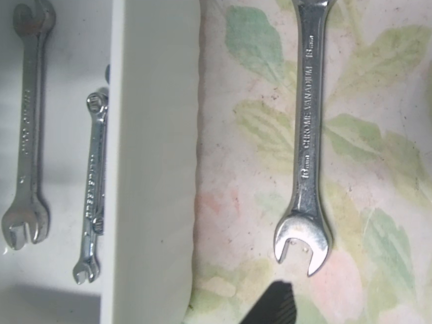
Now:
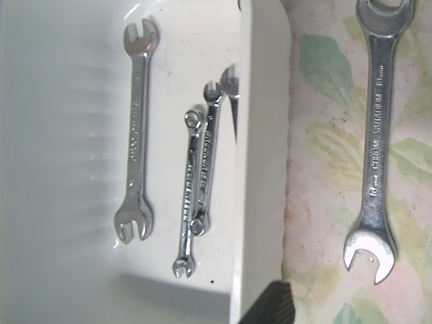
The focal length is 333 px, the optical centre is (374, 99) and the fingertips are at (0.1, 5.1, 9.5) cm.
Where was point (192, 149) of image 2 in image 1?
[97, 137]
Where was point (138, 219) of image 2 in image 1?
[30, 220]
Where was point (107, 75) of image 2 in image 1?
out of view
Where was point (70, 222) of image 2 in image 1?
out of view
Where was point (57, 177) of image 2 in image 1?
out of view
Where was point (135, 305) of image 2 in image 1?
[27, 318]
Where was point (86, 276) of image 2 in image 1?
out of view
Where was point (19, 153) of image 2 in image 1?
out of view
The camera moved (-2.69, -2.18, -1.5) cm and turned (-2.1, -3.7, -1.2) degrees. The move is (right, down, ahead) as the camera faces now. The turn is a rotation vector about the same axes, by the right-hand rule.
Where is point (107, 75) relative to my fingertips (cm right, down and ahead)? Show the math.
In image 1: out of view, so can't triangulate
Depth ≈ 24.5 cm
Right of the camera = (x − centre x) × depth ÷ focal length = (107 − 374) × 24.5 ÷ 333 = -19.6 cm
Down from the camera = (y − centre y) × depth ÷ focal length = (75 − 99) × 24.5 ÷ 333 = -1.8 cm
Offset = (right, down, depth) − fingertips = (-19.6, -1.8, 24.5) − (0.1, 5.1, 9.5) = (-19.7, -6.9, 15.0) cm
Would the fingertips close on that exact spot? no
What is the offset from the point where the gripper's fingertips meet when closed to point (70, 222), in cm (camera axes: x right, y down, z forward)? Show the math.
In image 1: out of view, so can't triangulate
Depth ≈ 21.6 cm
Right of the camera ≈ -19.8 cm
Down from the camera ≈ 7.5 cm
Offset = (right, down, depth) − fingertips = (-19.8, 7.5, 21.6) − (0.1, 5.1, 9.5) = (-19.9, 2.4, 12.1) cm
Would the fingertips close on that exact spot? no
